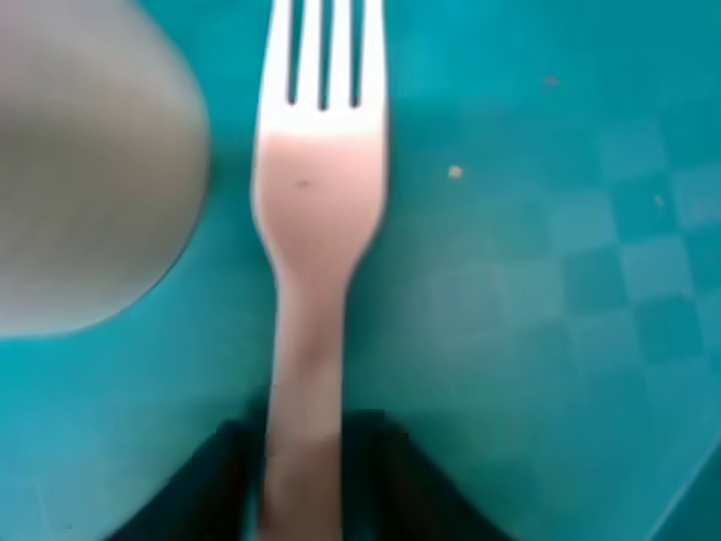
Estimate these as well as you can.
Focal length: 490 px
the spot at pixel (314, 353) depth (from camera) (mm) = 91
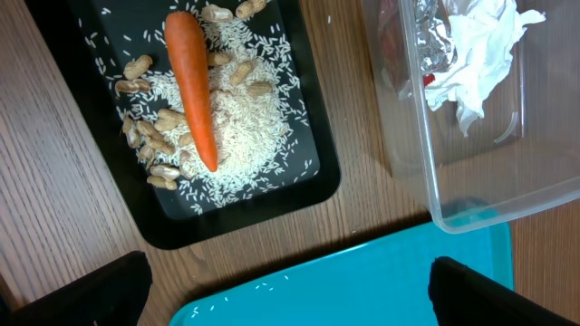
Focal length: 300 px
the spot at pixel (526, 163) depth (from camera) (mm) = 331
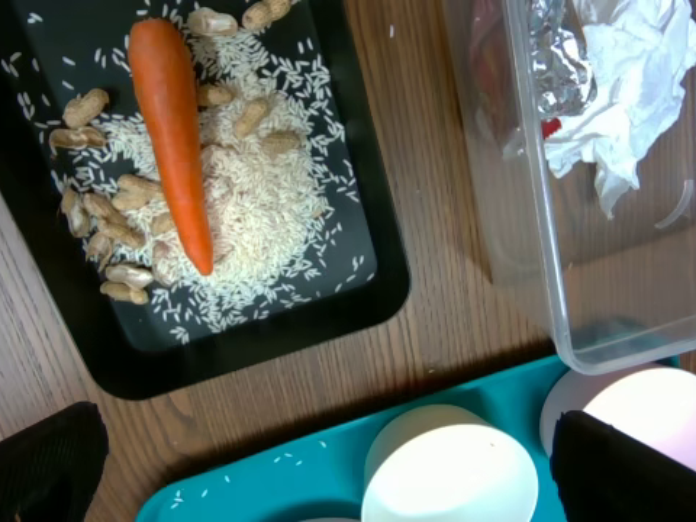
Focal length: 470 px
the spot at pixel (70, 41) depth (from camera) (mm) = 242
